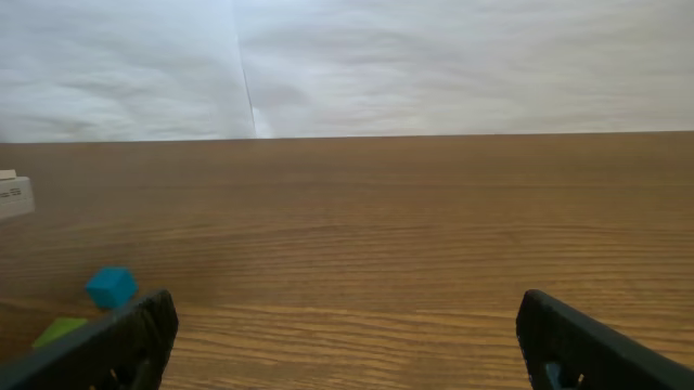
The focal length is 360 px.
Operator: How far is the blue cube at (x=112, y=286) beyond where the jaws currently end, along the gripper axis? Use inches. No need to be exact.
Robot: Looks like 7 in.
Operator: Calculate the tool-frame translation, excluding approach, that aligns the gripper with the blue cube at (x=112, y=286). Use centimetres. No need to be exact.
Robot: Shift 22 cm left and 15 cm down.
